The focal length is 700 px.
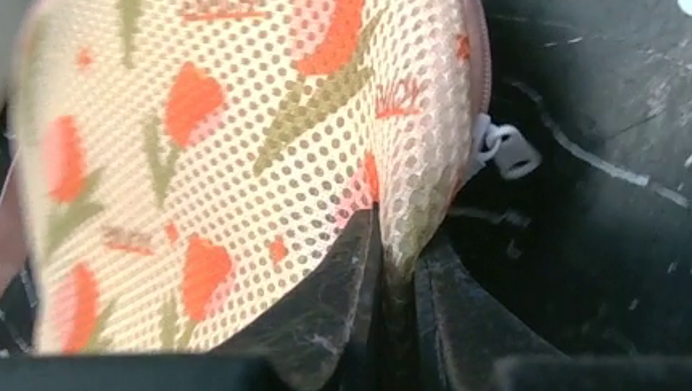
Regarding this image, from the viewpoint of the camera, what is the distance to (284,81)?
16.2 cm

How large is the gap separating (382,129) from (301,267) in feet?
0.15

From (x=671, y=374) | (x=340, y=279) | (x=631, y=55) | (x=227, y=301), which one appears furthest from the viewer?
(x=227, y=301)

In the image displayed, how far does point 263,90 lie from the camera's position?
6.52 inches

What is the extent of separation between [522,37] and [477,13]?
4.0 cm

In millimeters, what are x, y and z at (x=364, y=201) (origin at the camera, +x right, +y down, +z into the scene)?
(4, 1, 150)

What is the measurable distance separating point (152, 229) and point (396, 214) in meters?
0.09

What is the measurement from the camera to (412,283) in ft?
0.37

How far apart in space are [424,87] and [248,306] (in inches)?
3.00

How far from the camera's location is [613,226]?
162 millimetres

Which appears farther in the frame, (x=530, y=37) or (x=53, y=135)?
(x=53, y=135)

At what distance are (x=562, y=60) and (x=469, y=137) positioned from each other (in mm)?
56

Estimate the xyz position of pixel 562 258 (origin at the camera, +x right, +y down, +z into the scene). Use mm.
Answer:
(54, 15, 170)

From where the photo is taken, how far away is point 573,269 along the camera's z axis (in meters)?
0.17

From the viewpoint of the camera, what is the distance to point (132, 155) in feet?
0.64

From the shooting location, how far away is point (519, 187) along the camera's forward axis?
0.17 metres

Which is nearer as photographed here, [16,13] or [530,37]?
[530,37]

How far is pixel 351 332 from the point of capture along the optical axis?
8.7cm

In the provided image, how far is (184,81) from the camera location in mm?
179

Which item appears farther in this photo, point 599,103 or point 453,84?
point 599,103

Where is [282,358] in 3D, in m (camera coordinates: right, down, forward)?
(-0.007, 0.018, 0.078)

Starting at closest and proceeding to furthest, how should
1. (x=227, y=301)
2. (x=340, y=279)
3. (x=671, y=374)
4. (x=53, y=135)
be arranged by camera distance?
(x=671, y=374) → (x=340, y=279) → (x=227, y=301) → (x=53, y=135)
